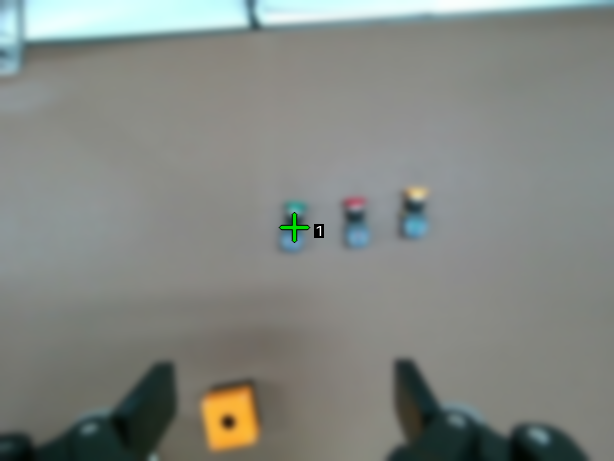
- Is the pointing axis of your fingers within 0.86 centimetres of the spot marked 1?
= No.
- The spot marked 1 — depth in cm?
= 60.2
